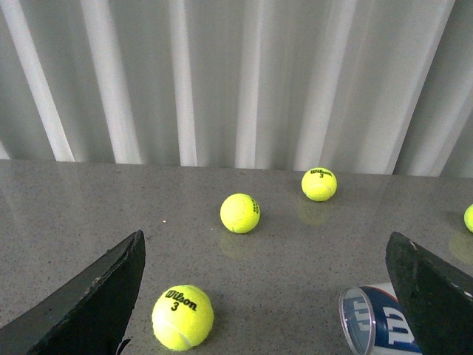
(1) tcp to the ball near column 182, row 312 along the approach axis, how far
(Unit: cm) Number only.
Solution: 11.9
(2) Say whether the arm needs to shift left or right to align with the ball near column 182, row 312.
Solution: left
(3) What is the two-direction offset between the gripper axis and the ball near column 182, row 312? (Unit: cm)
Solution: 6.4 to the left and 20.1 down
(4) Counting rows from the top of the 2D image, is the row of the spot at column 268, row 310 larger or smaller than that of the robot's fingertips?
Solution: larger
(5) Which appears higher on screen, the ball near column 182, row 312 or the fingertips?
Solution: the fingertips
